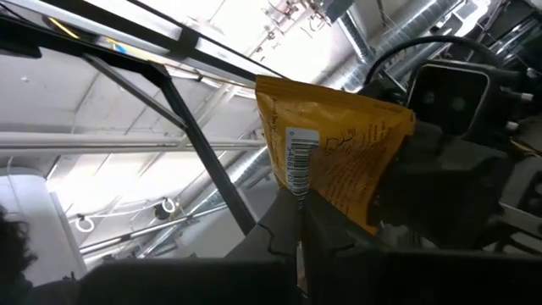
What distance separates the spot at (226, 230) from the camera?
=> about 16.3 feet
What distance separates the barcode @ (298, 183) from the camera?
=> about 0.3 feet
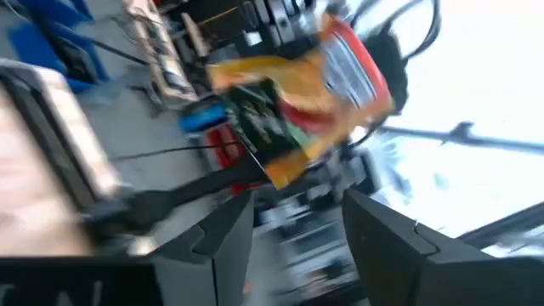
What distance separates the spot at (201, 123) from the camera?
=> about 13.3 feet
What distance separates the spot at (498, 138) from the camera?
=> about 9.5 feet
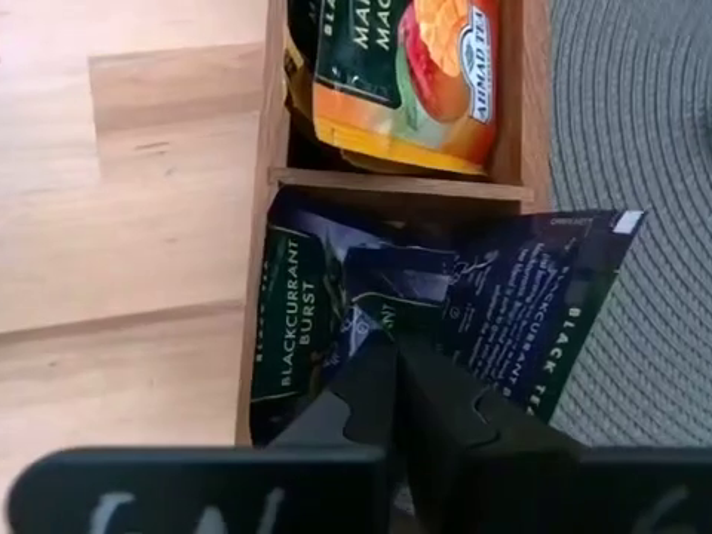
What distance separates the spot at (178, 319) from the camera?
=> about 0.5 feet
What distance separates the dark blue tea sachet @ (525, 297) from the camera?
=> about 0.3 feet
